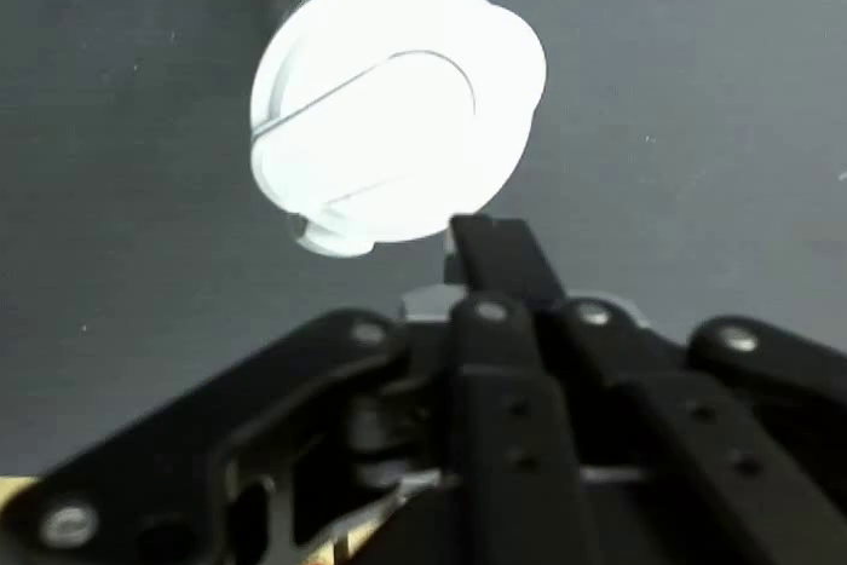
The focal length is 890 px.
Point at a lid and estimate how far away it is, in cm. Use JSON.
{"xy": [387, 124], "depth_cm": 26.6}
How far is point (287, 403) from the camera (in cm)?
10.4
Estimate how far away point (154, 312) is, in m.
0.582
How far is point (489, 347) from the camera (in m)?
0.118
